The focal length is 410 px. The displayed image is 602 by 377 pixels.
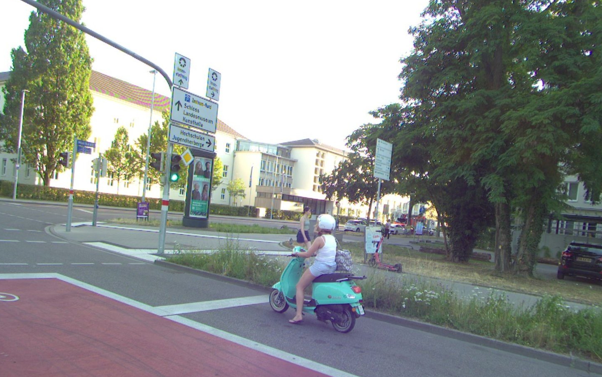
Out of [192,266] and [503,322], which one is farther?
[192,266]

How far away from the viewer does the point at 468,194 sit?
63.2 feet

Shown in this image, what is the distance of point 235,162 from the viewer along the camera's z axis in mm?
77128

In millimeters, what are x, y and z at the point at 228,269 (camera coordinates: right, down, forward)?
(-1733, 1873, 9750)

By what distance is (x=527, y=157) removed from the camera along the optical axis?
40.4ft

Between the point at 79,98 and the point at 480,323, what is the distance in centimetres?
4140

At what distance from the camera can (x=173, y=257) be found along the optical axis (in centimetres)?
1096

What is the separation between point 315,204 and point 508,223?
2350 inches

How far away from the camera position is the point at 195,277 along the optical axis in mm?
9576

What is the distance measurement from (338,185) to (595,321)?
32395mm

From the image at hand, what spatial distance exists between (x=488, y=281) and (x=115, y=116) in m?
56.4

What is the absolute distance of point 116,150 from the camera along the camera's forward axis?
1801 inches

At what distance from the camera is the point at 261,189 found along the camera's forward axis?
67.6 metres

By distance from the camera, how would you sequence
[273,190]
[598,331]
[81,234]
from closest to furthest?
[598,331] → [81,234] → [273,190]

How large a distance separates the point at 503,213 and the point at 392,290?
10.2m

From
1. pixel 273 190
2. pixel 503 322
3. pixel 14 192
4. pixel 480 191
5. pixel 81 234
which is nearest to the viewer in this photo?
pixel 503 322

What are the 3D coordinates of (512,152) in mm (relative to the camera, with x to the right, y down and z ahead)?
(6623, -1075, 12819)

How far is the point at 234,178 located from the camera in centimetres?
7707

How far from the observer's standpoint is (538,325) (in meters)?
6.17

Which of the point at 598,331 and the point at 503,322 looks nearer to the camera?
the point at 598,331

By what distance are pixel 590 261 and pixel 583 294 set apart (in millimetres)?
5072

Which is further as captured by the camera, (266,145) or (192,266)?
(266,145)

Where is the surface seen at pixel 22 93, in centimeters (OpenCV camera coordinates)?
(-2496, -810, 3820)
